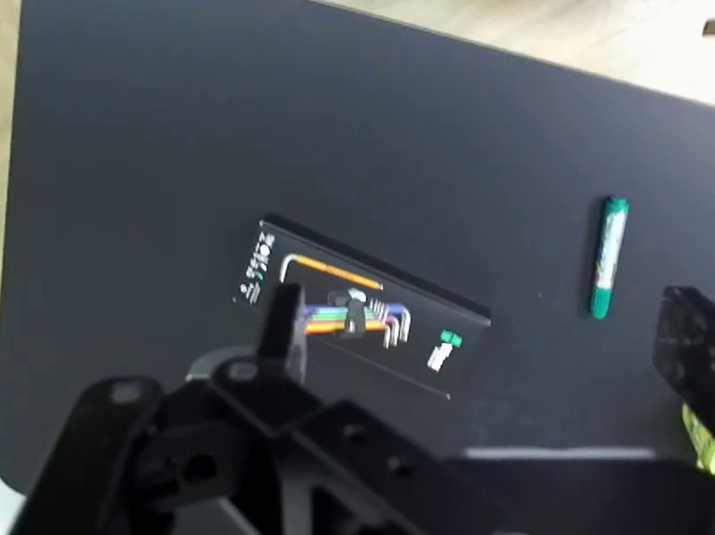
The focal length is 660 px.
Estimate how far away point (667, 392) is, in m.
0.65
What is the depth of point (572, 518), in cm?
8.5
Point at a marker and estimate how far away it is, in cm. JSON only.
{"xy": [614, 214], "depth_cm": 59.5}
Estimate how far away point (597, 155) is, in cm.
59.7
